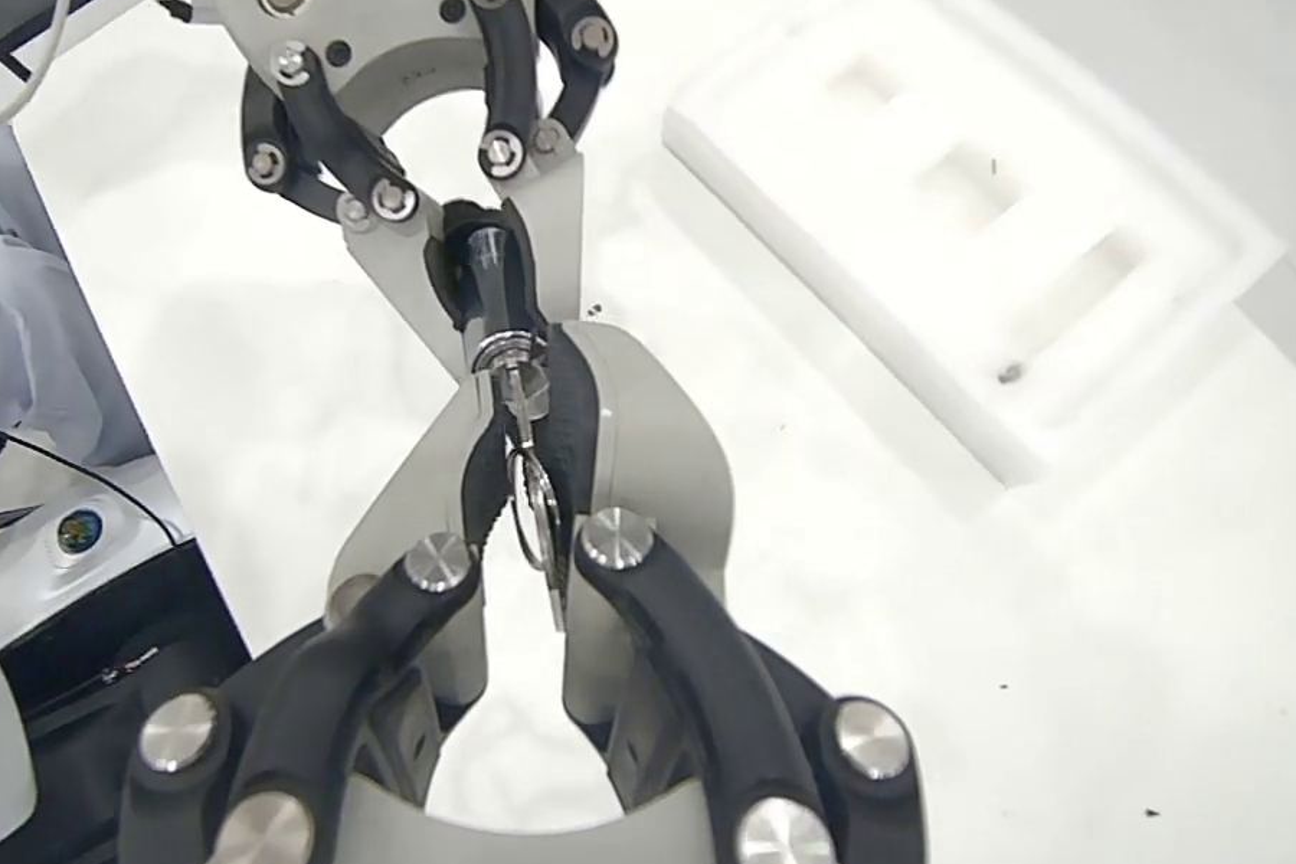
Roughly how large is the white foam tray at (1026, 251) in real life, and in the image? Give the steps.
Real size ~ 31.7 cm
Opposite edges: (795, 15), (1163, 385)
Size in pixels = sqrt((1163 - 795)**2 + (385 - 15)**2) = 522 px
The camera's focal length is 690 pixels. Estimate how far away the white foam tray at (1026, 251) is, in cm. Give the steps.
Distance from the camera = focal length * real size / size in pixels = 690 * 31.7 / 522 = 41.9 cm
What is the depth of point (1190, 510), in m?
0.365
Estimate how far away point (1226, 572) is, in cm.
35.3
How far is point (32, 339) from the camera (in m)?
0.642
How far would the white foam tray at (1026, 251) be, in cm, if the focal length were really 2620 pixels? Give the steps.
Distance from the camera = focal length * real size / size in pixels = 2620 * 31.7 / 522 = 159.1 cm
